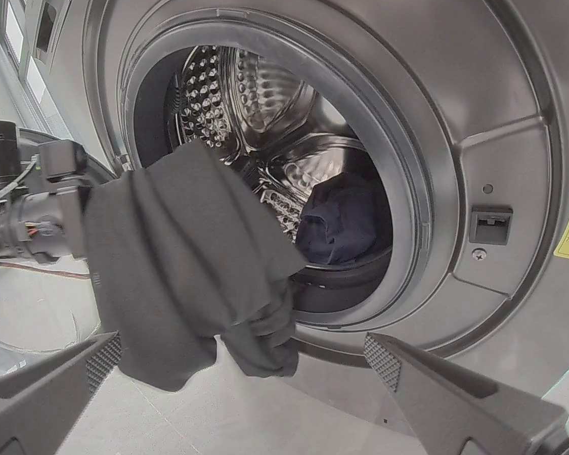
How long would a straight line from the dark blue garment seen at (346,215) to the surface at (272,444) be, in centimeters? 45.9 centimetres.
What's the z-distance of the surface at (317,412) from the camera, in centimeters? 46.7 centimetres.
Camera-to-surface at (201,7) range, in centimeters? 12.1 centimetres.
